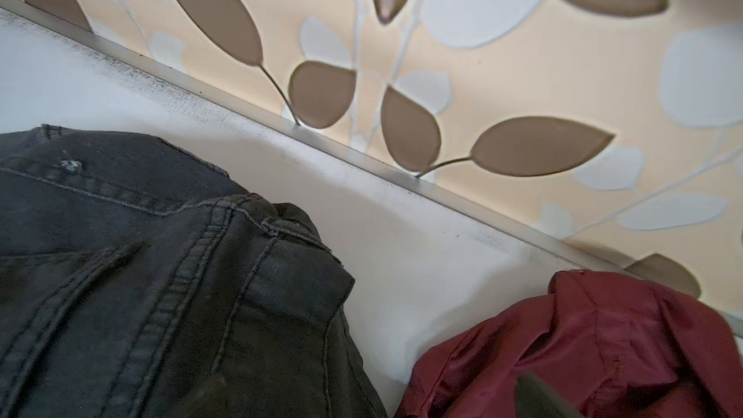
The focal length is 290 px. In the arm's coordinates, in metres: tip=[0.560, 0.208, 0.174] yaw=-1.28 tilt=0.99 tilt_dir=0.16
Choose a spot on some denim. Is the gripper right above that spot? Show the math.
Denim: at (134, 279)
Spot straight below the gripper: (327, 395)
Error right in the image: about -0.099 m
Error up in the image: about 0.042 m
Image right, in the arm's axes = (cos(yaw), sin(yaw)) = (cos(-1.28), sin(-1.28)) = (0.287, -0.958)
Image up, in the arm's axes = (-sin(yaw), cos(yaw)) = (0.958, 0.287)
Move = error right * image right + error up * image up = -0.099 * (0.287, -0.958) + 0.042 * (0.958, 0.287) = (0.012, 0.107) m
Target = tip + move = (0.560, 0.208) + (0.012, 0.107) = (0.572, 0.315) m
Distance to move = sqrt(0.012^2 + 0.107^2) = 0.108 m
Lined up (within 0.02 m)? 0.108 >= 0.02, so no
